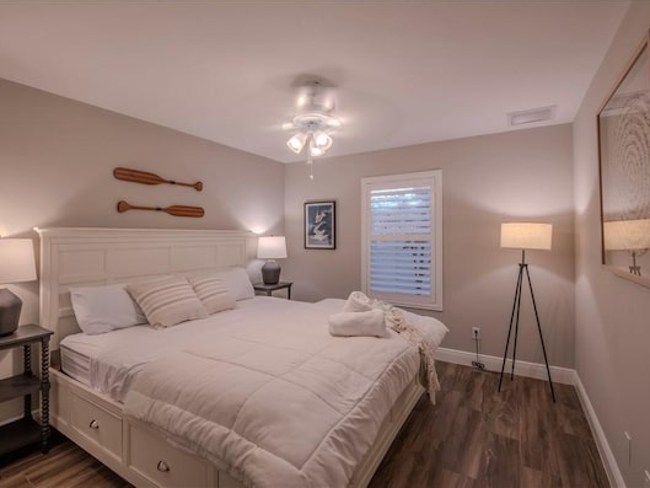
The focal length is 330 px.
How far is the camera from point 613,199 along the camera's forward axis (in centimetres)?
178

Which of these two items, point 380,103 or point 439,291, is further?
point 439,291

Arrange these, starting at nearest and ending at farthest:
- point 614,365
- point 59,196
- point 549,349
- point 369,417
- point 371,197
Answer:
point 369,417 → point 614,365 → point 59,196 → point 549,349 → point 371,197

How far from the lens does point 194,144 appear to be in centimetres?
359

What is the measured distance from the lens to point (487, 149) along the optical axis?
11.6 feet

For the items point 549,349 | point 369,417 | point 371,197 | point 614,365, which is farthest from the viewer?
point 371,197

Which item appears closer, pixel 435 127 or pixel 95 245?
pixel 95 245

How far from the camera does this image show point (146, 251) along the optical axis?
305cm

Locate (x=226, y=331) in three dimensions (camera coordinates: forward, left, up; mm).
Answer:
(2330, 709, -626)

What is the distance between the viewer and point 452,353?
3.71 meters

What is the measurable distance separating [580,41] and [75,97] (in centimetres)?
351

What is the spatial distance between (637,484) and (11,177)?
4.07m

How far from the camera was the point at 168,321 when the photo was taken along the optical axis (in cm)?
254

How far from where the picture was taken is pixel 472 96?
2.61 m

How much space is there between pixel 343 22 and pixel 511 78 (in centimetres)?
137

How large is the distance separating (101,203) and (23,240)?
782 millimetres

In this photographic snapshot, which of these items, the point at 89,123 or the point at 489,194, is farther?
the point at 489,194

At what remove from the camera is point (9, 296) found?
207cm

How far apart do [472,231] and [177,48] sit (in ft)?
10.4

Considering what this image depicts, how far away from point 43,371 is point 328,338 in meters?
1.94

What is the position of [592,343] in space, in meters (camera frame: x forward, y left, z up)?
(2.43, -1.93, -0.72)

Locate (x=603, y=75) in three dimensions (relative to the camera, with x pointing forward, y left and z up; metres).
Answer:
(2.09, -1.72, 1.04)

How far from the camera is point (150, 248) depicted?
3084 millimetres
